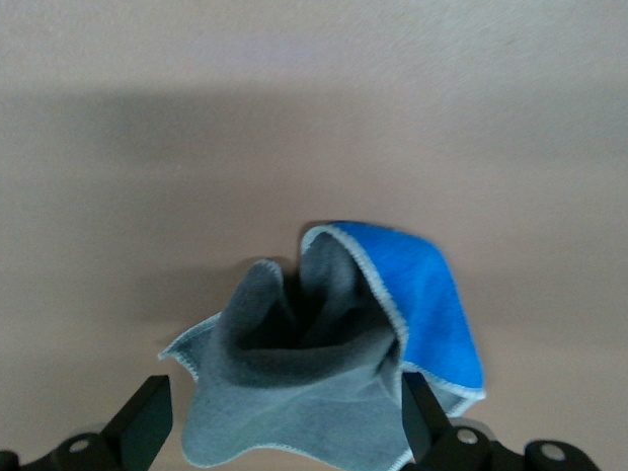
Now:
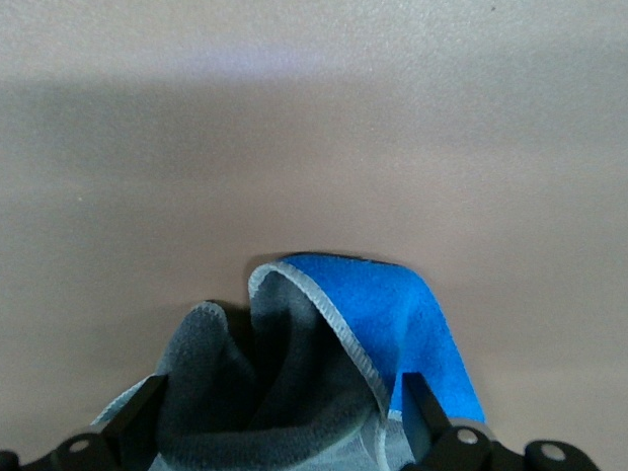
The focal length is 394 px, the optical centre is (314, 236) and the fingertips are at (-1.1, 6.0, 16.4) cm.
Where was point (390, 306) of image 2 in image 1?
[412, 265]
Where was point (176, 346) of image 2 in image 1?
[240, 289]
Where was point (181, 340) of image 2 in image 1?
[244, 285]
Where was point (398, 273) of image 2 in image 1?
[420, 243]
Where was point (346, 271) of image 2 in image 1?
[380, 236]
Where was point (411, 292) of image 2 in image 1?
[429, 258]
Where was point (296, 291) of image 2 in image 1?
[339, 248]
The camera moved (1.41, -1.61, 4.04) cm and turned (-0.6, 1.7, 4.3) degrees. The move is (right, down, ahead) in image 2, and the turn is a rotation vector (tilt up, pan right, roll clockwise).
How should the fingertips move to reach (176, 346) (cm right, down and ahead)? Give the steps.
Match in image 1: (240, 289)
Lens distortion: small
With the camera's turn undone = (240, 289) rotated by (0.6, -1.7, -4.3) degrees = (232, 291)
Shift in x = 232 − 176 = 56 px
Pixels from centre = 232 − 314 = -82 px
Depth = (focal length × move right − pixels from centre × move ahead) ÷ shift = (394 × 1.41 − (-82) × 4.04) ÷ 56 = (555.54 − (-331.28)) ÷ 56 = 886.82 ÷ 56 = 15.8 cm
Right of the camera = (x − centre x) × depth ÷ focal length = (176 − 314) × 15.8 ÷ 394 = -5.5 cm
Down from the camera = (y − centre y) × depth ÷ focal length = (346 − 236) × 15.8 ÷ 394 = 4.4 cm
Offset = (right, down, depth) − fingertips = (-5.5, 4.4, 15.8) − (-1.1, 6.0, 16.4) = (-4.4, -1.6, -0.6) cm
Would closing now pinch that exact spot? maybe
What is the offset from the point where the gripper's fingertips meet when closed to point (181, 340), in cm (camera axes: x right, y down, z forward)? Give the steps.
Match in image 1: (244, 285)
Lens distortion: small
With the camera's turn undone = (244, 285) rotated by (0.6, -1.7, -4.3) degrees = (236, 287)
Shift in x = 236 − 181 = 55 px
Pixels from centre = 236 − 314 = -78 px
Depth = (focal length × move right − pixels from centre × move ahead) ÷ shift = (394 × 1.41 − (-78) × 4.04) ÷ 55 = (555.54 − (-315.12)) ÷ 55 = 870.66 ÷ 55 = 15.8 cm
Right of the camera = (x − centre x) × depth ÷ focal length = (181 − 314) × 15.8 ÷ 394 = -5.3 cm
Down from the camera = (y − centre y) × depth ÷ focal length = (340 − 236) × 15.8 ÷ 394 = 4.2 cm
Offset = (right, down, depth) − fingertips = (-5.3, 4.2, 15.8) − (-1.1, 6.0, 16.4) = (-4.2, -1.8, -0.6) cm
Would closing now pinch that exact spot? no
